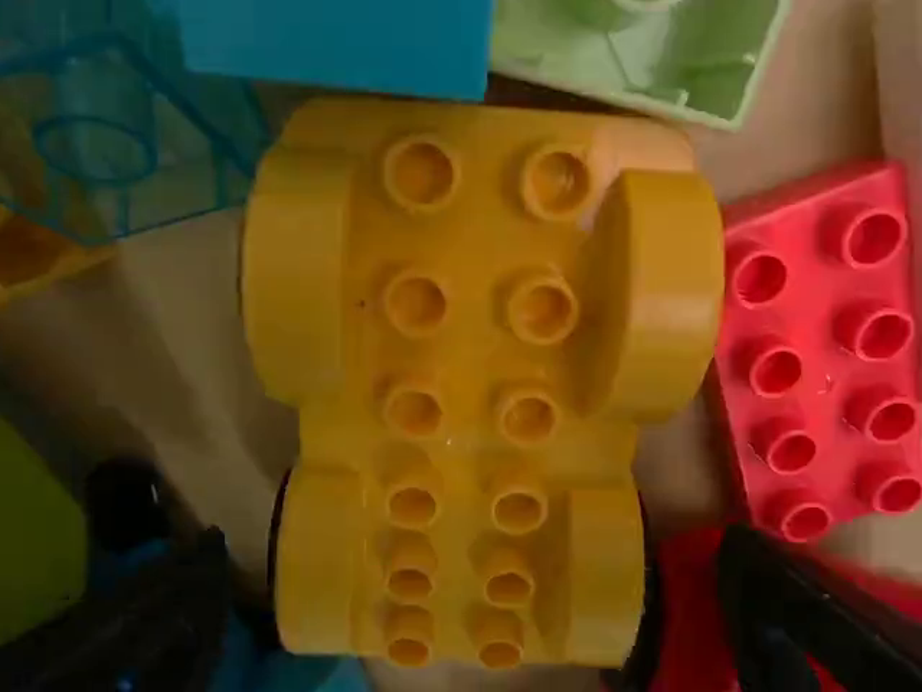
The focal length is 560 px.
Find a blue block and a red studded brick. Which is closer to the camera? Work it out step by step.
Blue block: pixel (339, 43), depth ≈ 5.7 cm
Red studded brick: pixel (827, 355), depth ≈ 9.2 cm
Comparison: 5.7 < 9.2
Closer: blue block
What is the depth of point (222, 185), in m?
0.085
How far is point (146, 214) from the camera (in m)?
0.086
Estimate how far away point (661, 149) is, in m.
0.071
